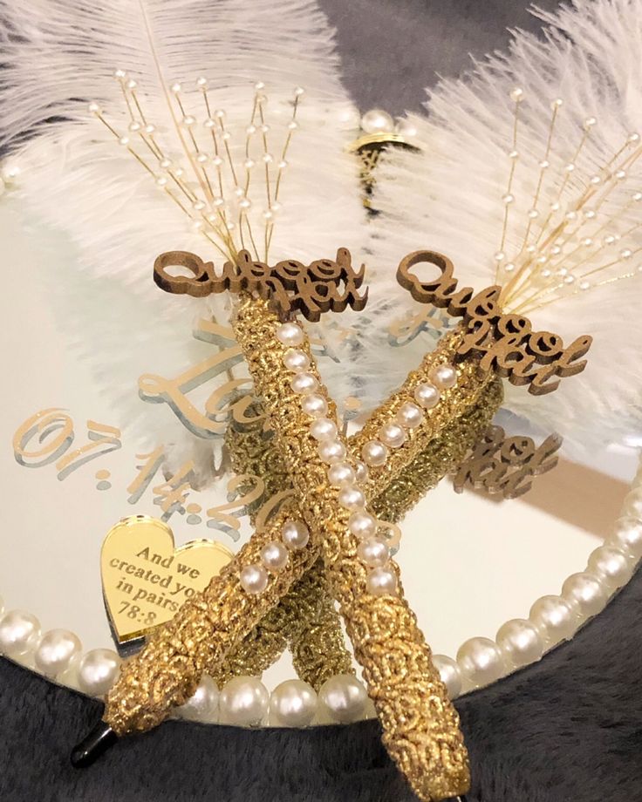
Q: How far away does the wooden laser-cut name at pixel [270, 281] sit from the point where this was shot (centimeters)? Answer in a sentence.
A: The depth is 36.8 centimetres.
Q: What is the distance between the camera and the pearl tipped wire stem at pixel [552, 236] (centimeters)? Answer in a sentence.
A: The camera is 39.6 centimetres from the pearl tipped wire stem at pixel [552, 236].
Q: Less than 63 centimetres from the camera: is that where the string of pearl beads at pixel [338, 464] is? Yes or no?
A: yes
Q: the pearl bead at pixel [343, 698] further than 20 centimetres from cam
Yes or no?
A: yes
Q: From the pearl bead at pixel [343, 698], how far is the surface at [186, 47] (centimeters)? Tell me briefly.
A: Roughly 22.3 centimetres.
